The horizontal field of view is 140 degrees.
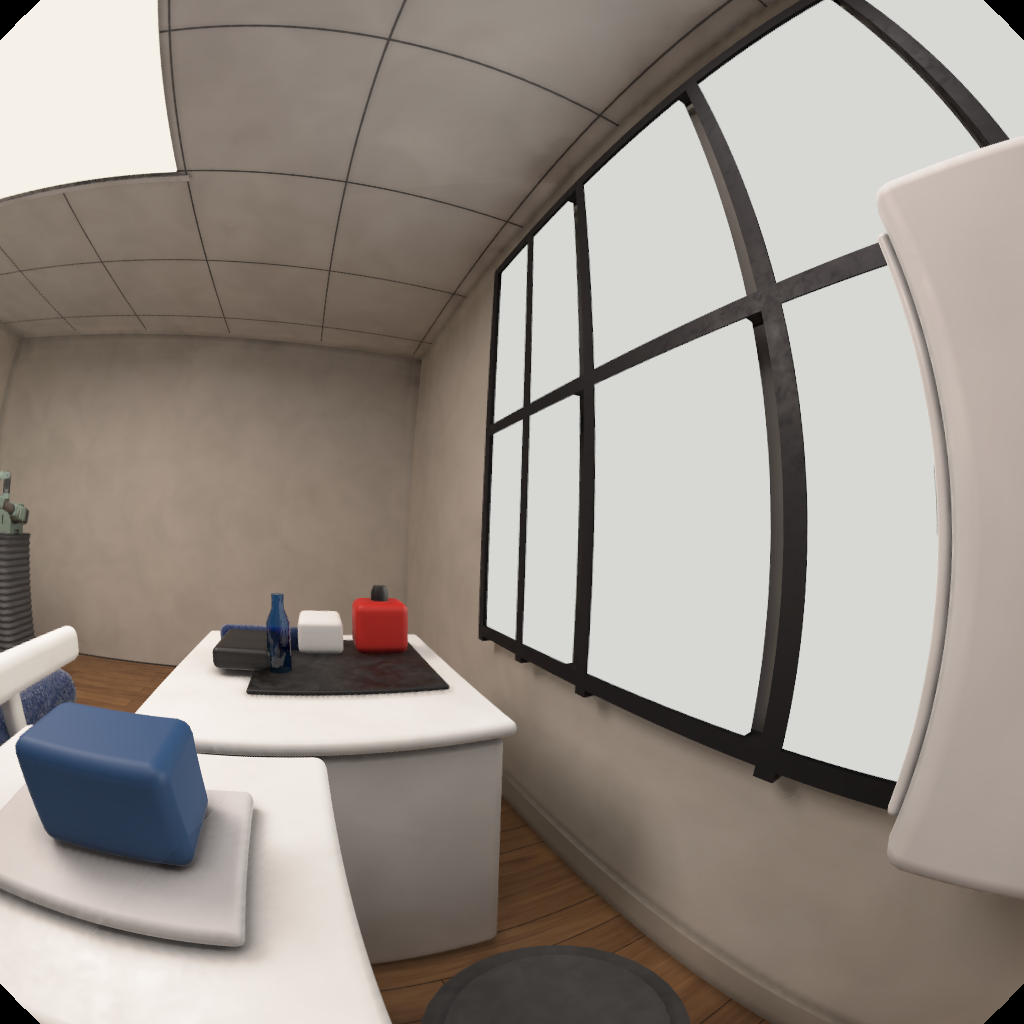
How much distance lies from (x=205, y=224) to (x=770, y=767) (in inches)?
130.73

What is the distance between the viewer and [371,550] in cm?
361.2

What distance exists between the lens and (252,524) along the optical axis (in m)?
3.136

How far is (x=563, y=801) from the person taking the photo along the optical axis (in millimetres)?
1338

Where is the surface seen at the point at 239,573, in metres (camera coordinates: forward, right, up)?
(3.059, -2.343, -0.529)

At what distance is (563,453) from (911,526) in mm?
1058

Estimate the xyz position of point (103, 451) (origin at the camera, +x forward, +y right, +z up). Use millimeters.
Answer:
(2455, -3652, 541)

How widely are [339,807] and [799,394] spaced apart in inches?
48.96

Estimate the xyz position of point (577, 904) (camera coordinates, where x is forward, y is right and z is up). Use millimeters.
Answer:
(983, 225, -1350)

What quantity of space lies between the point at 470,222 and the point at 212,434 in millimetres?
2767

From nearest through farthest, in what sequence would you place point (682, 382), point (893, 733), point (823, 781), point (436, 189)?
point (893, 733)
point (823, 781)
point (682, 382)
point (436, 189)

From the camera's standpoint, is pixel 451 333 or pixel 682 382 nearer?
pixel 682 382

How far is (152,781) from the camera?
21.8cm

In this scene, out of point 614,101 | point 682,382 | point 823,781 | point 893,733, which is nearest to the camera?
point 893,733

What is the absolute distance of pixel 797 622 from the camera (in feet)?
2.030

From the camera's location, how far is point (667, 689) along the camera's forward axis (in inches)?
35.09

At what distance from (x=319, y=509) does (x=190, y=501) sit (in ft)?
3.971

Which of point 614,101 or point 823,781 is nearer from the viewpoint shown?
point 823,781

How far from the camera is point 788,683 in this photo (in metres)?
0.613

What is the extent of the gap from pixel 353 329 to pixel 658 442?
10.238 feet

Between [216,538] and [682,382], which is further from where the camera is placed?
[216,538]

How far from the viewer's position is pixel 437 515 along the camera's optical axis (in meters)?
2.938

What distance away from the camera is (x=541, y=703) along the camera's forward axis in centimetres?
154.7
